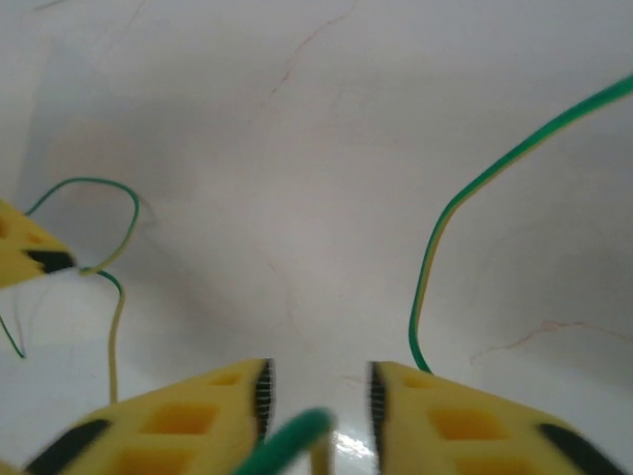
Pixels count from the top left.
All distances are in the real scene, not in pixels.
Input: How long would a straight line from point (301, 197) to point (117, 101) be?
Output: around 18.7 centimeters
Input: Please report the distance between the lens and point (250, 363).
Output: around 8.6 centimeters
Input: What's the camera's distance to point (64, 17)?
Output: around 35.4 centimeters
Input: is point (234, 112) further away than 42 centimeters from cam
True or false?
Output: false
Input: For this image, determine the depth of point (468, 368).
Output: around 14.8 centimeters
